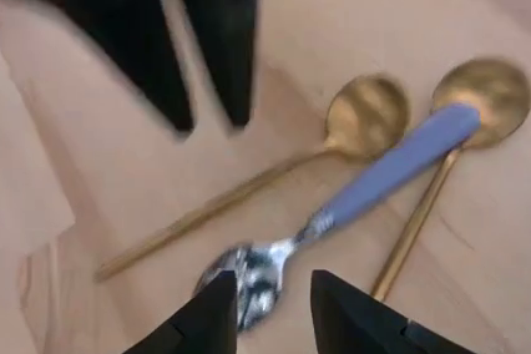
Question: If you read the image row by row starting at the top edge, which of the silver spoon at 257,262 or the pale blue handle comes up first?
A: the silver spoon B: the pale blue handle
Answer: B

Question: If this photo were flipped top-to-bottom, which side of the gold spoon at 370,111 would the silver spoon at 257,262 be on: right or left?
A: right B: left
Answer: B

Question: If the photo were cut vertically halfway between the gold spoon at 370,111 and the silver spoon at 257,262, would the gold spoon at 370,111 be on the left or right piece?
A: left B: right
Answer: B

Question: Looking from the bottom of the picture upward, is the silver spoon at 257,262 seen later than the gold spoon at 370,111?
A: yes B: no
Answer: B

